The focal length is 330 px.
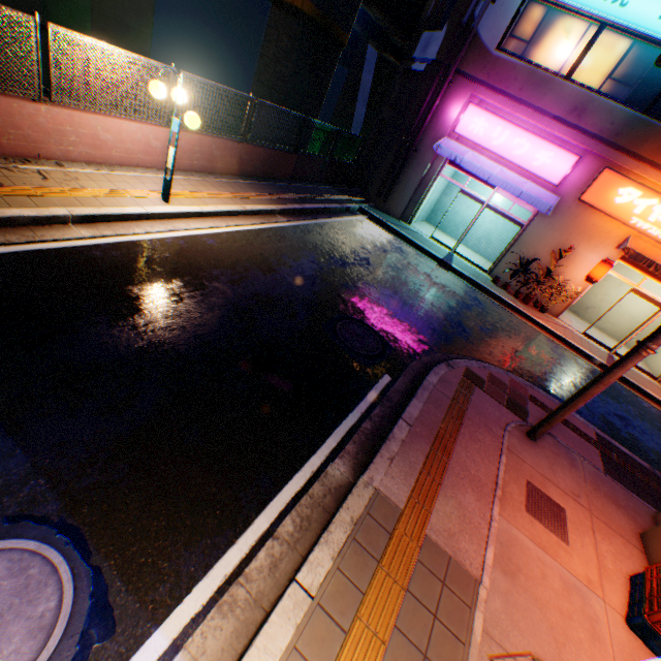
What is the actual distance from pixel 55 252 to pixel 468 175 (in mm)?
14487

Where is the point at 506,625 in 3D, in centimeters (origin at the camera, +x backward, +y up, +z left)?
(-340, -303, -181)

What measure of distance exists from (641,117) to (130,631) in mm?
16855

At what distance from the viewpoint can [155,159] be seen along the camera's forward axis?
8.16 metres

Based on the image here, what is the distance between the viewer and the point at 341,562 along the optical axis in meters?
3.20

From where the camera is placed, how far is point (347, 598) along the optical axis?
2.99 metres

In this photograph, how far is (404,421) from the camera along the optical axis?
5102mm

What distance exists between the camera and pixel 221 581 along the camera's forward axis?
288 centimetres

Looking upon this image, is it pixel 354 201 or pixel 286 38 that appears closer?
pixel 286 38

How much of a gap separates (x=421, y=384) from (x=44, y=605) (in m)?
5.34

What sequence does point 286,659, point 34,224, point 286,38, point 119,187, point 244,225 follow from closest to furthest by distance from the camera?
point 286,659 → point 34,224 → point 119,187 → point 244,225 → point 286,38

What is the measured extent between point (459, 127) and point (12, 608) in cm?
1670

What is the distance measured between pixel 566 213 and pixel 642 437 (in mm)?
8261

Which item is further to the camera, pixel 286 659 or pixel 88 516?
pixel 88 516

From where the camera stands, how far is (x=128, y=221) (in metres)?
6.45

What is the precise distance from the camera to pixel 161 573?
108 inches

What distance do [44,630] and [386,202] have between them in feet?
53.5

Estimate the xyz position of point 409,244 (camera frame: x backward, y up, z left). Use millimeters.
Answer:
(-13992, 3651, -3345)

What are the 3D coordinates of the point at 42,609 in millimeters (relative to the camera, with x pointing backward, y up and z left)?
(-2344, -1981, 2040)

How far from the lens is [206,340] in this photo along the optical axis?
4969 millimetres

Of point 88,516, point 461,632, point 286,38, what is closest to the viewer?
point 88,516

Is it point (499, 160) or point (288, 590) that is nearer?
point (288, 590)

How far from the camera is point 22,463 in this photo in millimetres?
2928
